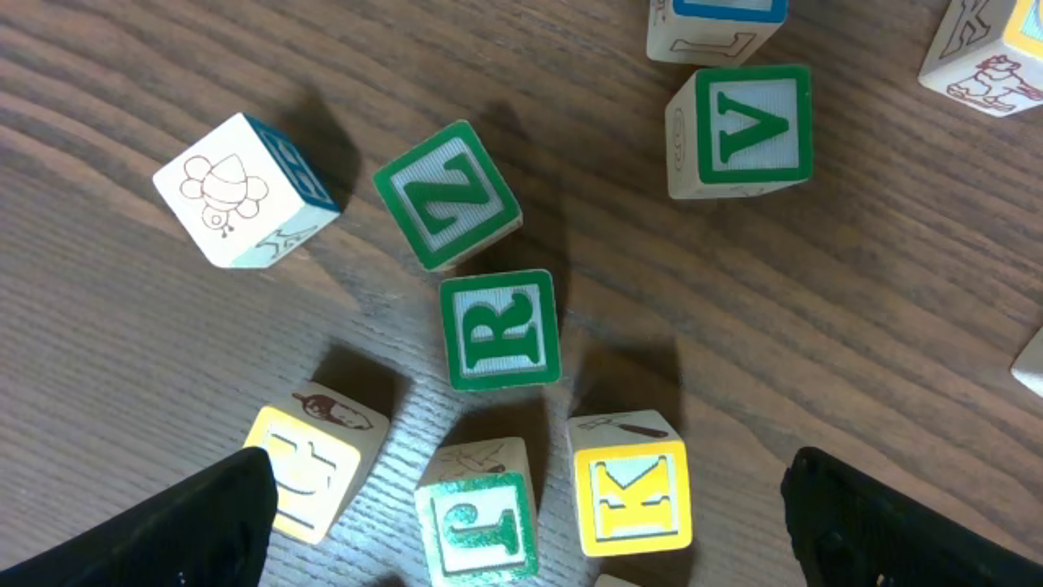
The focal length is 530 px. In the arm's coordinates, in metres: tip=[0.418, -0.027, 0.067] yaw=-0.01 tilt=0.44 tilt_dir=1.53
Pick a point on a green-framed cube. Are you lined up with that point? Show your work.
Green-framed cube: pixel (497, 307)
Where the gripper would land: (518, 394)
Gap right in the image ≈ -0.005 m
Gap up in the image ≈ 0.029 m
Image right, in the arm's axes = (cos(yaw), sin(yaw)) = (cos(-0.01), sin(-0.01)) = (1.000, -0.010)
Image up, in the arm's axes = (-sin(yaw), cos(yaw)) = (0.010, 1.000)
Move = gap right × image right + gap up × image up = -0.005 × (1.000, -0.010) + 0.029 × (0.010, 1.000) = (-0.005, 0.029) m
Target = tip + move = (0.418, -0.027) + (-0.005, 0.029) = (0.413, 0.002) m
Length of the move = √((-0.005)² + 0.029²) = 0.029 m
Lined up (within 0.02 m)? 0.029 ≥ 0.02, so no
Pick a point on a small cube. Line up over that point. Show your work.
Small cube: pixel (320, 432)
Where the gripper would land: (518, 394)
Gap right in the image ≈ -0.053 m
Gap up in the image ≈ -0.006 m
Image right, in the arm's axes = (cos(yaw), sin(yaw)) = (cos(-0.01), sin(-0.01)) = (1.000, -0.010)
Image up, in the arm's axes = (-sin(yaw), cos(yaw)) = (0.010, 1.000)
Move = gap right × image right + gap up × image up = -0.053 × (1.000, -0.010) + (-0.006) × (0.010, 1.000) = (-0.053, -0.005) m
Target = tip + move = (0.418, -0.027) + (-0.053, -0.005) = (0.365, -0.032) m
Length of the move = √((-0.053)² + (-0.005)²) = 0.053 m
Lined up before the move (within 0.02 m)? 0.053 ≥ 0.02, so no
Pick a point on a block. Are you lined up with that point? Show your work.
Block: pixel (248, 198)
Where the gripper would land: (518, 394)
Gap right in the image ≈ -0.071 m
Gap up in the image ≈ 0.056 m
Image right, in the arm's axes = (cos(yaw), sin(yaw)) = (cos(-0.01), sin(-0.01)) = (1.000, -0.010)
Image up, in the arm's axes = (-sin(yaw), cos(yaw)) = (0.010, 1.000)
Move = gap right × image right + gap up × image up = -0.071 × (1.000, -0.010) + 0.056 × (0.010, 1.000) = (-0.070, 0.057) m
Target = tip + move = (0.418, -0.027) + (-0.070, 0.057) = (0.348, 0.030) m
Length of the move = √((-0.070)² + 0.057²) = 0.090 m
Lined up (within 0.02 m)? 0.090 ≥ 0.02, so no
